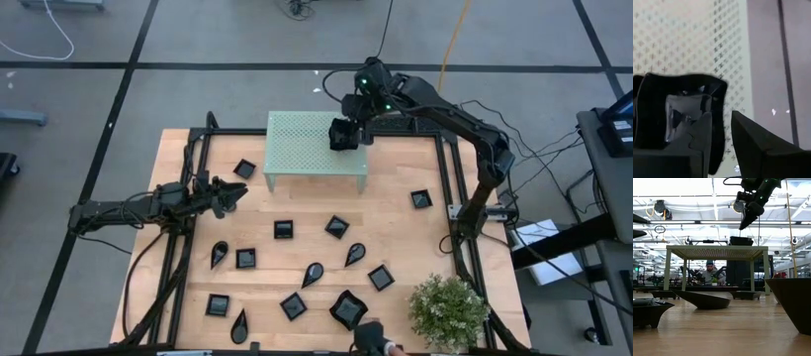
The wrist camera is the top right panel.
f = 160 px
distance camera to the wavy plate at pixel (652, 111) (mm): 151
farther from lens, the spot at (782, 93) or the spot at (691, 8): spot at (782, 93)
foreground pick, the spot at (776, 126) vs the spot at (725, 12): spot at (725, 12)
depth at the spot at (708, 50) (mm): 233
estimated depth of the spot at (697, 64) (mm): 221
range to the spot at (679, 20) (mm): 223
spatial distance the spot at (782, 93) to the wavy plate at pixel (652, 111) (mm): 1610
